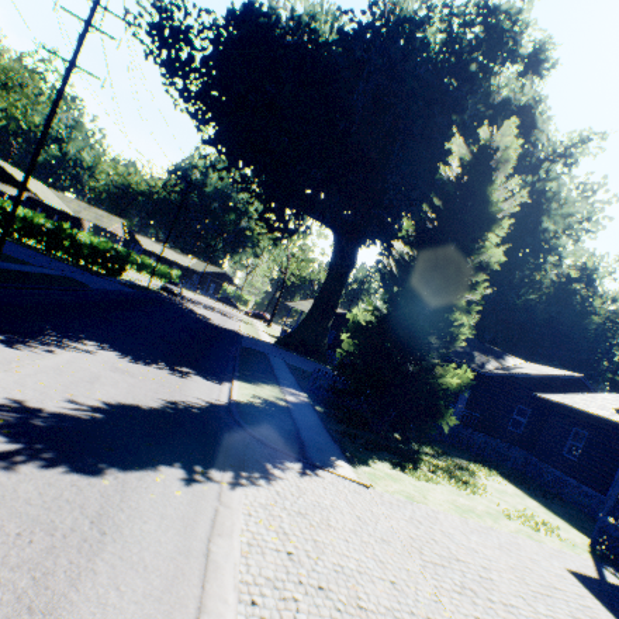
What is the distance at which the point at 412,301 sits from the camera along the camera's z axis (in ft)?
59.6

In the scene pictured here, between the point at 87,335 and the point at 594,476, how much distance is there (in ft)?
72.8

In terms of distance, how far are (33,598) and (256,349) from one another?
28369 mm

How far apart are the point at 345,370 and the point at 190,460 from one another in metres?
10.6

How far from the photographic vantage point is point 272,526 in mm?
6661

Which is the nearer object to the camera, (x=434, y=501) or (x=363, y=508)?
(x=363, y=508)

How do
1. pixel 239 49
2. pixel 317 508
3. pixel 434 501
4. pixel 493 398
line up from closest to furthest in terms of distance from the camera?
pixel 317 508, pixel 434 501, pixel 493 398, pixel 239 49

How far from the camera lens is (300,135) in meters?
39.4

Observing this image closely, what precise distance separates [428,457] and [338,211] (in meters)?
28.0

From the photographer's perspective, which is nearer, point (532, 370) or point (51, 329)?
point (51, 329)

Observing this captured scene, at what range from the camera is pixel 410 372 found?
18.7 m

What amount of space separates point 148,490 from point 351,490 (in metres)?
4.77

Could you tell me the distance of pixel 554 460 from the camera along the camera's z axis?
2208 centimetres

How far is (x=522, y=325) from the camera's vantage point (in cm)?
4679

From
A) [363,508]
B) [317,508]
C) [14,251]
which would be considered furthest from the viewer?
[14,251]

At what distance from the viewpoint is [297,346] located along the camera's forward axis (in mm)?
46387

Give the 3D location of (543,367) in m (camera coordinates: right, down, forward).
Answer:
(15.64, 3.90, 28.19)

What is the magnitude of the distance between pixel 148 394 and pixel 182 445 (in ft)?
9.99

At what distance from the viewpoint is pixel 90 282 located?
3261cm

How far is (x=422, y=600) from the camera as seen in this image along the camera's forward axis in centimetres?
608

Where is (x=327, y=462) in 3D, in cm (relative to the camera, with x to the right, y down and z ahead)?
(46, 387, 1101)

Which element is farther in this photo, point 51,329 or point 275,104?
point 275,104

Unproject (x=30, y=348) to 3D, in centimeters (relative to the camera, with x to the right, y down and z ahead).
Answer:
(-663, 101, 1164)
